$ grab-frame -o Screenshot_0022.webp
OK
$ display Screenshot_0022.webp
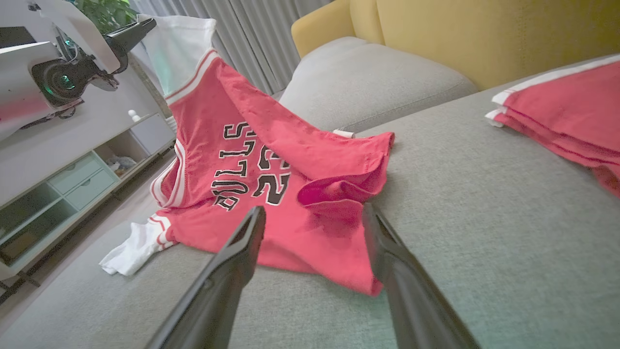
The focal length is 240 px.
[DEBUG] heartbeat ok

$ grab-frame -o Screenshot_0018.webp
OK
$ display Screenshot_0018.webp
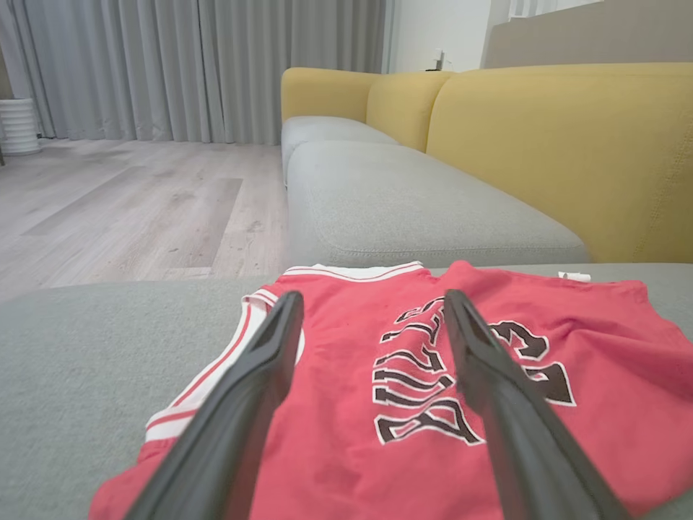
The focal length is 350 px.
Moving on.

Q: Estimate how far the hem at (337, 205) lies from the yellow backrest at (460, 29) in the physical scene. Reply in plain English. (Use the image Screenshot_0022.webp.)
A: approx 23.5in
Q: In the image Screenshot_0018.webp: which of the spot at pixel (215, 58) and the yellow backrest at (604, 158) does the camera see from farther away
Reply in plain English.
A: The spot at pixel (215, 58), I'd say.
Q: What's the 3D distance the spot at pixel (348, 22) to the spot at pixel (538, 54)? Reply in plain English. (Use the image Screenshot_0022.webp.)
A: Estimated: 92.1in.
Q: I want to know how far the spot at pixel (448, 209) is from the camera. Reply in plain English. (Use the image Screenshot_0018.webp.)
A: Roughly 27.2in from the viewpoint.
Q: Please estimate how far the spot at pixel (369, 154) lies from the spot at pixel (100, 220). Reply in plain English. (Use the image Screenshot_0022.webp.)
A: Roughly 95.8in in a straight line.
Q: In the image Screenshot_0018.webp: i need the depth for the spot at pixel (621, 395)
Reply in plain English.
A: It's roughly 8.9in from the lens.
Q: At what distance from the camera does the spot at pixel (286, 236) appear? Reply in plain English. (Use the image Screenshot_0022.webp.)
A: About 8.0in from the camera.
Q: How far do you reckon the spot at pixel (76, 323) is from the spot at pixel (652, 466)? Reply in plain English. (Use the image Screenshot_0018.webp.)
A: It's about 17.0in.
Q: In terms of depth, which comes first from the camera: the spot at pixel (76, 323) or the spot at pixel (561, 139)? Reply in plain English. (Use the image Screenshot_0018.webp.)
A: That's the spot at pixel (76, 323).
